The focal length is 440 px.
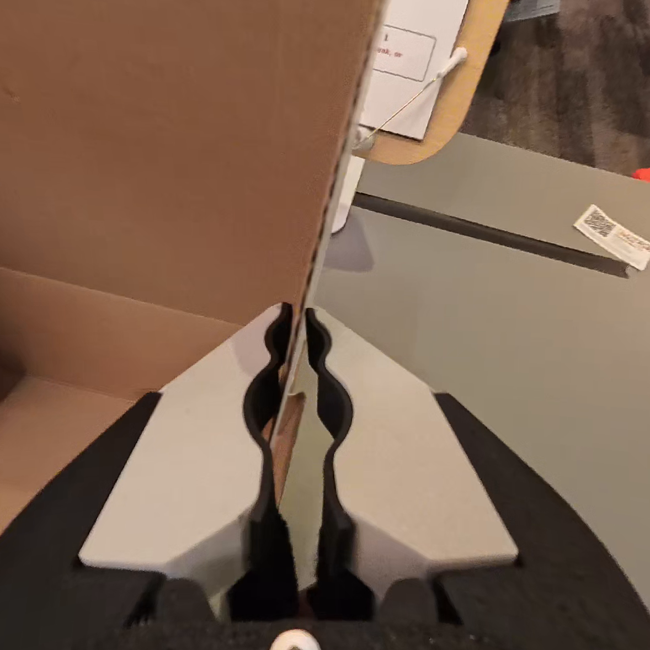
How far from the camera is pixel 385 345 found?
1.349ft

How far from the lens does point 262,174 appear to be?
0.17m

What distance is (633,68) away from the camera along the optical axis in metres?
2.22

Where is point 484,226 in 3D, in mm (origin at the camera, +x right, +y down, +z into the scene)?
(175, -107, 517)

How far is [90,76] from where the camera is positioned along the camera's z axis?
14.5 cm

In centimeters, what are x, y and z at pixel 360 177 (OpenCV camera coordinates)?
(3.7, -16.6, 52.6)

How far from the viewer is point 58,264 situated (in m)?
0.24

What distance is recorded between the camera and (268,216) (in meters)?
0.18

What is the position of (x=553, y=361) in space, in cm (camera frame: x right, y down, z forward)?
(21.4, 3.7, 43.3)

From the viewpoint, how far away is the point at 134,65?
0.455 feet

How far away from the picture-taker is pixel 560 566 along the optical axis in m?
0.06

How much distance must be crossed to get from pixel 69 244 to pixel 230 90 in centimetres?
13.7

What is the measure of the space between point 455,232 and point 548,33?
236.3 cm

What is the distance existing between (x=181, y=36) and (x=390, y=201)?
405 millimetres

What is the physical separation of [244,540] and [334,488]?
0.02 metres

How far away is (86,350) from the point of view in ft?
0.99
